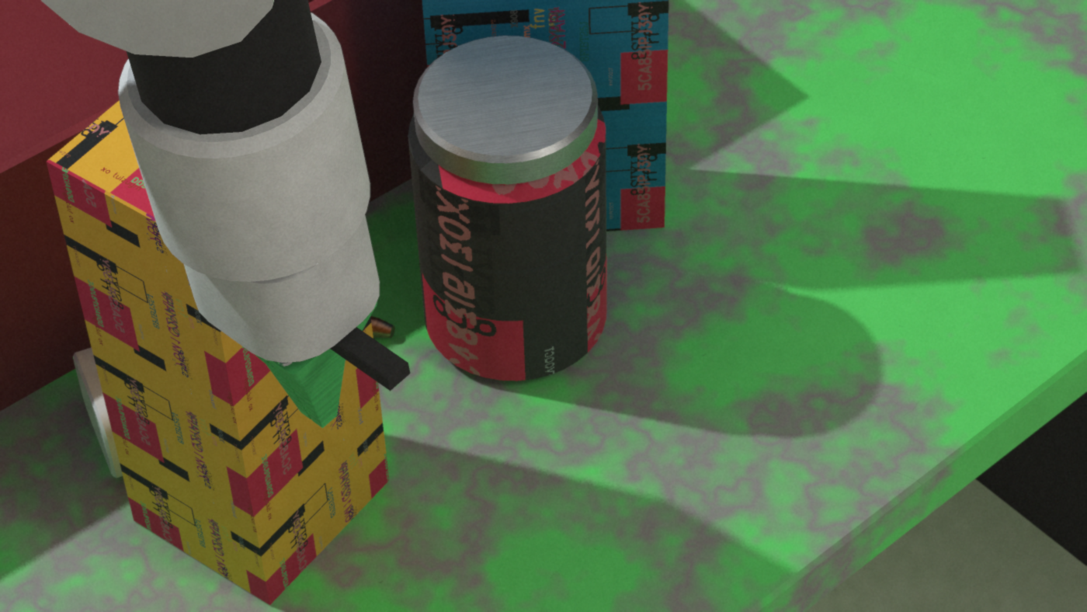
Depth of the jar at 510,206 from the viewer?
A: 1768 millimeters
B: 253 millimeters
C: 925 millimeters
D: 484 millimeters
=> C
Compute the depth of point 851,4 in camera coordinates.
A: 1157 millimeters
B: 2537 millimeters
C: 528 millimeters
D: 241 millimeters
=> A
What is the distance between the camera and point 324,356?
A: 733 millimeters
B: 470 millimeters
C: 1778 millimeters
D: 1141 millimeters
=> A
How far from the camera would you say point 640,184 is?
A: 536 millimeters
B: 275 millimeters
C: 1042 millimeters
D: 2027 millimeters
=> C
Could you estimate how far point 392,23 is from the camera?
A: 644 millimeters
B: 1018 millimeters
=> B
